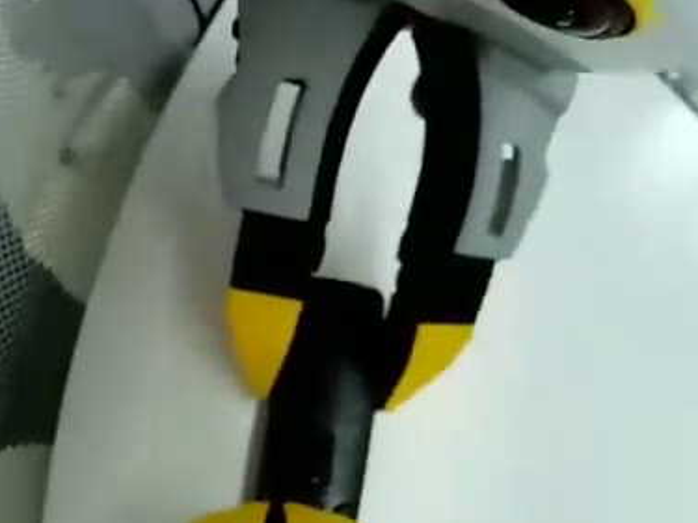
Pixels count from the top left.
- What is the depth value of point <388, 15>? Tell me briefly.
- Maybe 0.085 m.
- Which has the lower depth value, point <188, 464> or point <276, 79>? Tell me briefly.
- Looks like point <276, 79>.
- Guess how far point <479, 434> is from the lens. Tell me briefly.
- Roughly 0.174 m.
